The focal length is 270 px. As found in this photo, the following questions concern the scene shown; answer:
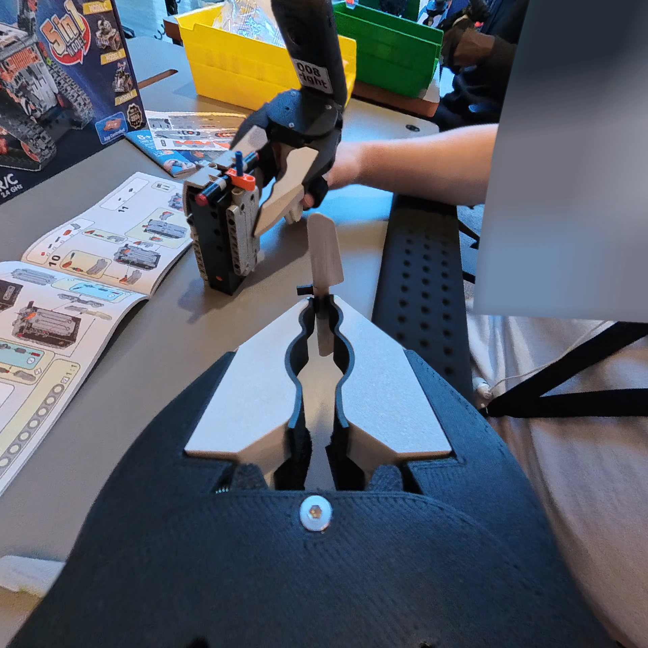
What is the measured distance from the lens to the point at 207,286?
28.0 cm

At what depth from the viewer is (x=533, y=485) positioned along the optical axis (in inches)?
7.44

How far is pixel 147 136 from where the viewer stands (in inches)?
16.03

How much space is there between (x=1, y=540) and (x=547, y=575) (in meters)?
0.259

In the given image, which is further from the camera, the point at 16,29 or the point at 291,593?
the point at 16,29

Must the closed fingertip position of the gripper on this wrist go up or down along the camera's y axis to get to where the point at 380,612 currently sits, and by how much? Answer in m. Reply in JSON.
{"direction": "down", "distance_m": 0.056}

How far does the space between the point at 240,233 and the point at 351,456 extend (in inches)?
8.05

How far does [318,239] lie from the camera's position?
11.0 cm

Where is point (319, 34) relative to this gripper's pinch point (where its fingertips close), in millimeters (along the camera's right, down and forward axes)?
(-3, -209, 57)

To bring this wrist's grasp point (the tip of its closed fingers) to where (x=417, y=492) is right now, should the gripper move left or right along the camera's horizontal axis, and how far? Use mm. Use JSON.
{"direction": "right", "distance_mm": 20}

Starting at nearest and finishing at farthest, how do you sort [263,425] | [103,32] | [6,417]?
[263,425]
[6,417]
[103,32]

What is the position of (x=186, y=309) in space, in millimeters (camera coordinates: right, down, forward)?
(-131, -13, 260)

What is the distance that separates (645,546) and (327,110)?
1.256 ft

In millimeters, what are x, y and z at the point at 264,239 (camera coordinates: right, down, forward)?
(-73, -103, 333)

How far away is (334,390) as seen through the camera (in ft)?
0.788

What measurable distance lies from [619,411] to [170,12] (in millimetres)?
3823

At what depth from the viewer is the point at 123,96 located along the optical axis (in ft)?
1.236

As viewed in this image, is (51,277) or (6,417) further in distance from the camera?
(51,277)

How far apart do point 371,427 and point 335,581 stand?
3.2 cm

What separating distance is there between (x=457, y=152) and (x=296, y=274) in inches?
10.23

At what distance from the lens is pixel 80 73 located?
31.8 centimetres

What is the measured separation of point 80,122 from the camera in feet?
1.105

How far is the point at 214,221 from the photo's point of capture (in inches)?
8.18

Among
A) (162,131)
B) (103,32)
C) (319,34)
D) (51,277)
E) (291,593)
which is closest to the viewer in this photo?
(291,593)

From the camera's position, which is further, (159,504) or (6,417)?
(6,417)

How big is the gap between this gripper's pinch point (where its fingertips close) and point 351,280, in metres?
0.175

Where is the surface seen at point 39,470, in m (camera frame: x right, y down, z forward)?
(-0.183, 0.094, 0.175)
